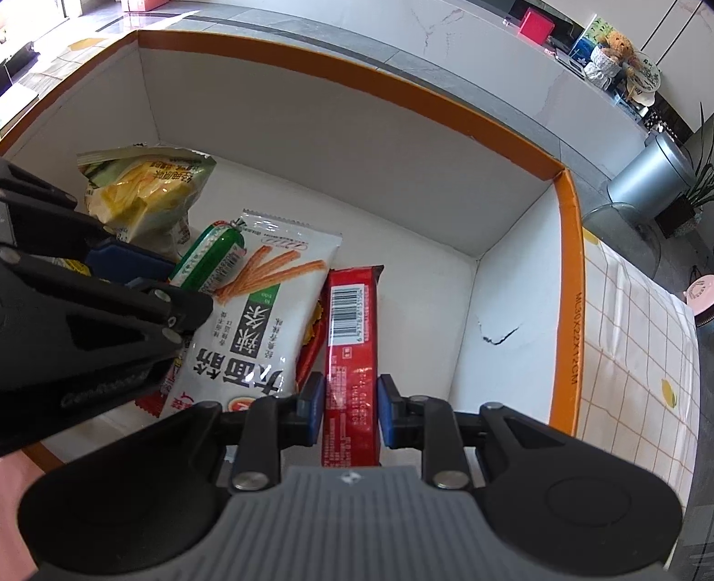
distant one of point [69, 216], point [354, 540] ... point [69, 216]
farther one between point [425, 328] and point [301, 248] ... point [425, 328]
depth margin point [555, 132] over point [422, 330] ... 0.948 m
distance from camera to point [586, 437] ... 0.209 m
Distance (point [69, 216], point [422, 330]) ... 0.202 m
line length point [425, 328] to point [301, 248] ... 0.093 m
